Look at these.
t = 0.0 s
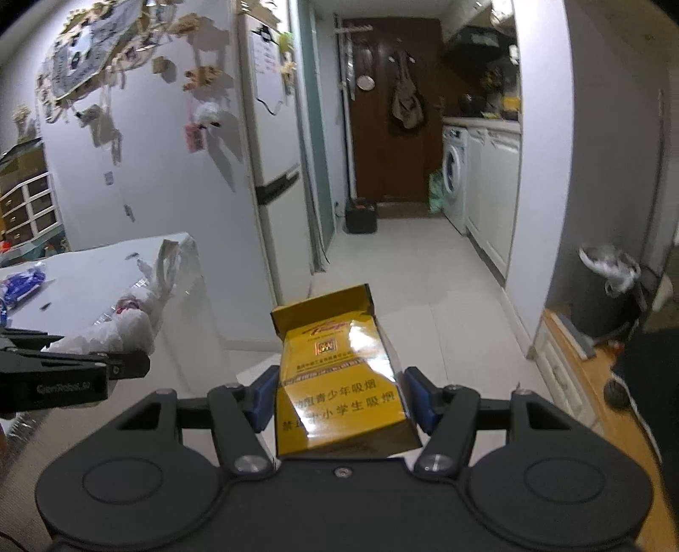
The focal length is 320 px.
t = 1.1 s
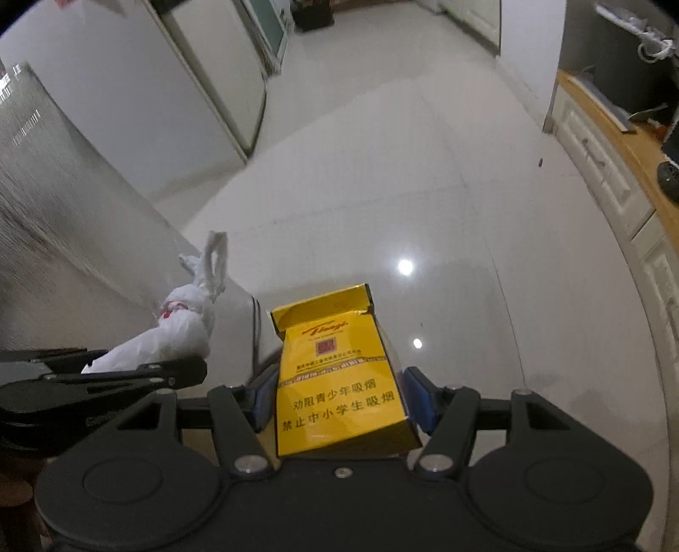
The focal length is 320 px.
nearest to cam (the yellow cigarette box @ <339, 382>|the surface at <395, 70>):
the yellow cigarette box @ <339, 382>
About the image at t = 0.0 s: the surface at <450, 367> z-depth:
119.3 cm
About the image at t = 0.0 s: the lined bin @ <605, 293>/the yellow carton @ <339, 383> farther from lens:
the lined bin
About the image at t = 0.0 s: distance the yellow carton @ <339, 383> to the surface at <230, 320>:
129.2 cm
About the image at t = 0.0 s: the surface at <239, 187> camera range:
99.7 cm
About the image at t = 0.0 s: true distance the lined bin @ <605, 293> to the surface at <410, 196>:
242.1 cm
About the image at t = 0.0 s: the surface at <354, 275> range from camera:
189.7 cm
